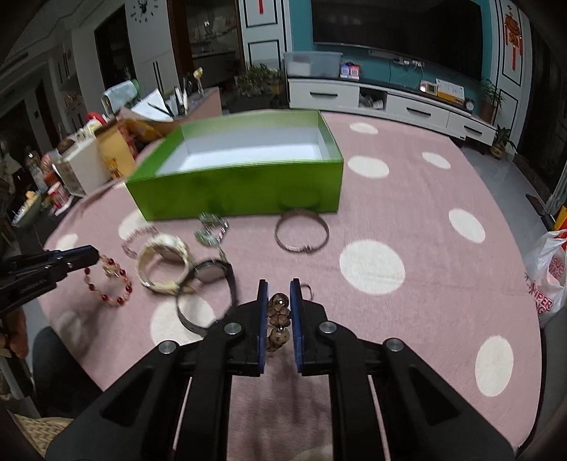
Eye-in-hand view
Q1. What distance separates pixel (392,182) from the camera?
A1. 0.307 m

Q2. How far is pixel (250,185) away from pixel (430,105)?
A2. 1.925 m

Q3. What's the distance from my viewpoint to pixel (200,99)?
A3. 0.512 m

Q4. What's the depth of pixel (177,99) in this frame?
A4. 0.469 m

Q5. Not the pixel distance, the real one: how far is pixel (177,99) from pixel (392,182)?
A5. 0.561 m

